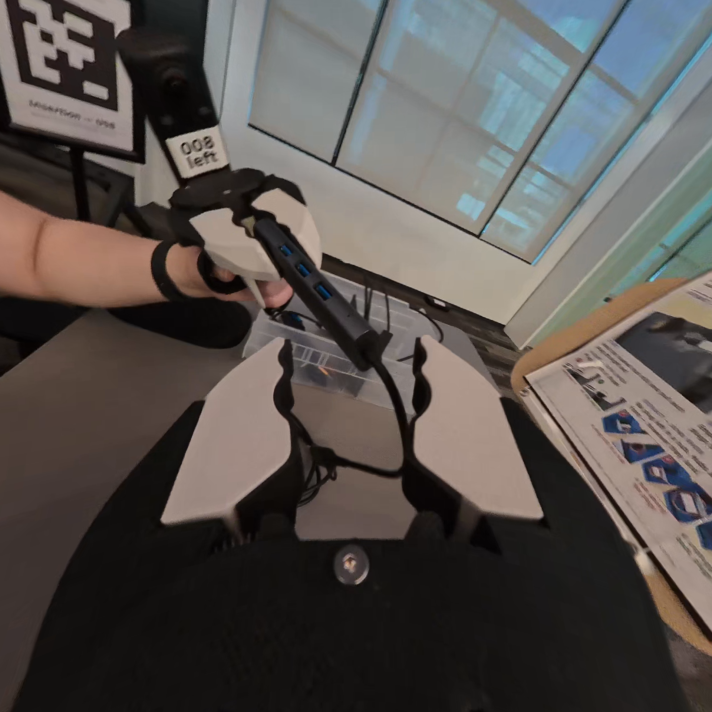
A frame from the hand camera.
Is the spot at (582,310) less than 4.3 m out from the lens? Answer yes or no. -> yes
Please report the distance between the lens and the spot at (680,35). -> 2.18 m
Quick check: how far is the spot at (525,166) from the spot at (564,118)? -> 0.40 m
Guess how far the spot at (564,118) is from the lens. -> 2.46 m
